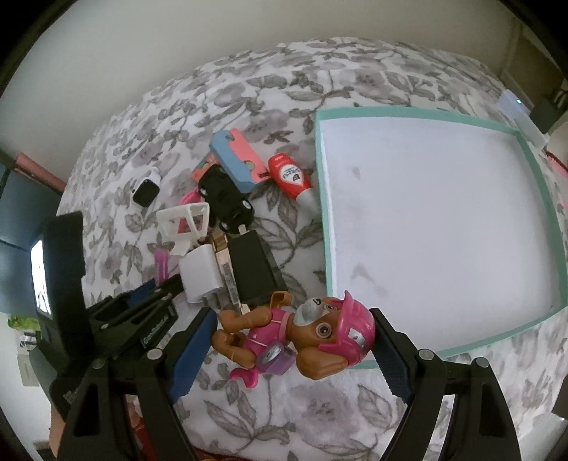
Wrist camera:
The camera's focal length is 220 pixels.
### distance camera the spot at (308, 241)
7.5 inches

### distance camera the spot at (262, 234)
8.0 inches

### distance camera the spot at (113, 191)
11.7 inches

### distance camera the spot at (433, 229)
6.4 inches

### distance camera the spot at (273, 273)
6.2 inches

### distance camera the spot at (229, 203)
7.7 inches

